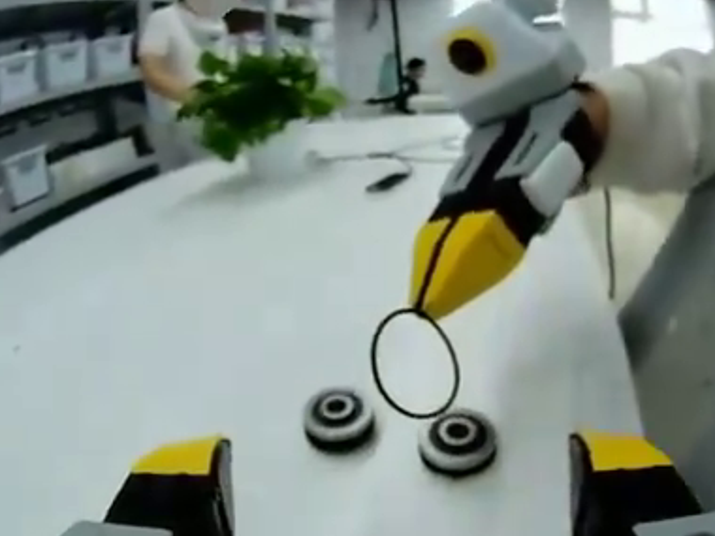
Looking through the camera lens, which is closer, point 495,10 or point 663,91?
point 495,10

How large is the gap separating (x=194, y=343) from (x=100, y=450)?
134 mm

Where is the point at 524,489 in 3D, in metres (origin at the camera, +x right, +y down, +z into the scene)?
(0.084, 0.118, 0.174)

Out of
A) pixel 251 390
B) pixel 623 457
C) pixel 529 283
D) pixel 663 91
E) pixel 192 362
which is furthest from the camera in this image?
pixel 529 283

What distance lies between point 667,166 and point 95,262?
723mm

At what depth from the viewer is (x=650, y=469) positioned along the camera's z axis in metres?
0.070

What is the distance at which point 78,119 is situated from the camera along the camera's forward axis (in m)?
2.024

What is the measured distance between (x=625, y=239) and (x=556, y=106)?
7.385ft

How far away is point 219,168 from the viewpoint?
1.095 metres

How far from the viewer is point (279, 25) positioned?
129.19 inches

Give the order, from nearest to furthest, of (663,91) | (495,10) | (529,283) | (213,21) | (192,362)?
1. (495,10)
2. (663,91)
3. (192,362)
4. (529,283)
5. (213,21)

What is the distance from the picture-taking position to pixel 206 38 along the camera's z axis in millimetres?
1358

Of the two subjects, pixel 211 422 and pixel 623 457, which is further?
pixel 211 422

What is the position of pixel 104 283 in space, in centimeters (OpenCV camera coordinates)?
(-34.9, 2.3, 47.2)

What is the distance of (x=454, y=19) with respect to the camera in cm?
17.8

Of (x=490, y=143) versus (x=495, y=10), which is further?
(x=490, y=143)

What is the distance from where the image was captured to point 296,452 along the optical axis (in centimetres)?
21.9

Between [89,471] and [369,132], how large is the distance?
4.342ft

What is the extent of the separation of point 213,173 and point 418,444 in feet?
3.298

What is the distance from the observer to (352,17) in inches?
155.35

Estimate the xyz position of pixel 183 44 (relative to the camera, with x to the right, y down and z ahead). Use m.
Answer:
(-0.694, -0.850, 1.270)

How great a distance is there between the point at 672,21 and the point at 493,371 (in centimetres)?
530.8

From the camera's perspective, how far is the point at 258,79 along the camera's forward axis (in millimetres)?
714
